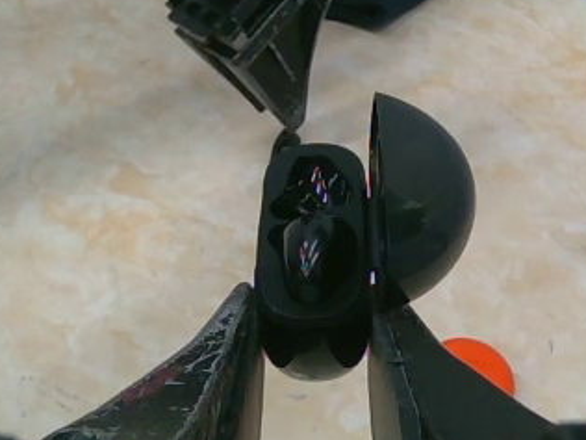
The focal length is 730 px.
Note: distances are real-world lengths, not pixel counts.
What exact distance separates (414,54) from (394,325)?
1.657 feet

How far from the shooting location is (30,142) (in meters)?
0.507

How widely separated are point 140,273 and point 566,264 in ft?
0.841

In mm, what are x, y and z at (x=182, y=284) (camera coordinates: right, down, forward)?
(-62, 37, 423)

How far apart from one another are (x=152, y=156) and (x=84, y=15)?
0.195 m

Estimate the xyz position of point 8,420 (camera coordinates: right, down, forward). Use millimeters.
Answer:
(-138, 97, 364)

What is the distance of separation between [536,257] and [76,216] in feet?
0.936

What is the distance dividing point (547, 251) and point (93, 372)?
274mm

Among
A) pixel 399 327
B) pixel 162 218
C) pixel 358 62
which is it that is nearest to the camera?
pixel 399 327

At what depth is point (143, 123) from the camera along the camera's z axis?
52.3 cm

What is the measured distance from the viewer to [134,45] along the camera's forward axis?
1.936 feet

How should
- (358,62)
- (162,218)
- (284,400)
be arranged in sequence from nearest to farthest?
(284,400)
(162,218)
(358,62)

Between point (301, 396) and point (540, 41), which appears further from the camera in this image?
point (540, 41)

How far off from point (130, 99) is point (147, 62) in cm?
4.8

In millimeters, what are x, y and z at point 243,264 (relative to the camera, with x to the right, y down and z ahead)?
(-28, 26, 434)

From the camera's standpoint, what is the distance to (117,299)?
41.5 cm

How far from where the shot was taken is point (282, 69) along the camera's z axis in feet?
1.420

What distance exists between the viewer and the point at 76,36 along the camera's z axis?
599mm

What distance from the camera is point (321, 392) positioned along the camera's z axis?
0.376m

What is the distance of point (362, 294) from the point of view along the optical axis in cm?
12.5

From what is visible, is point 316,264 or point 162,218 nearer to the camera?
point 316,264

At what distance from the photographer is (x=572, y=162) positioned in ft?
1.645
